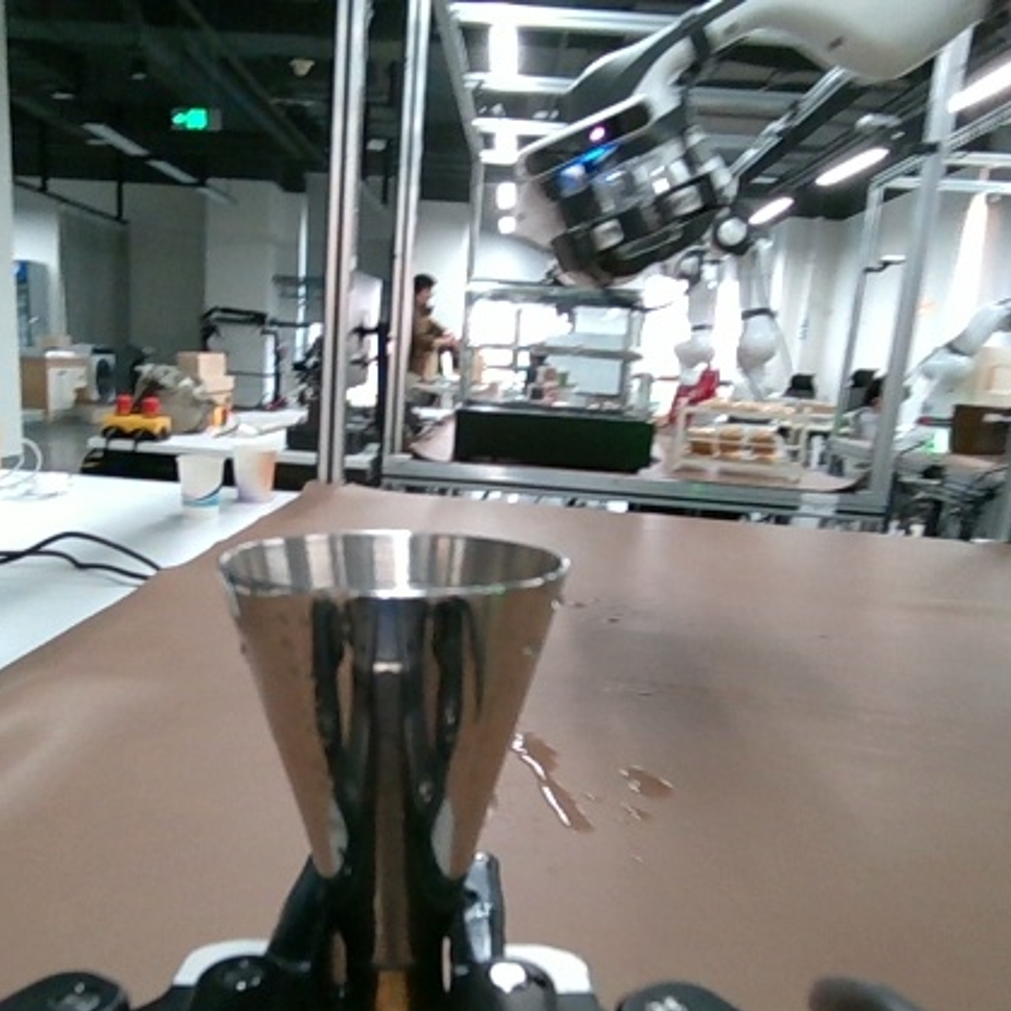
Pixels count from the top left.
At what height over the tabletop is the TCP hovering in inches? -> 5.5 inches
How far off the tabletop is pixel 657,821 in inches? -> 0.0 inches
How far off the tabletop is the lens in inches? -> 9.5 inches
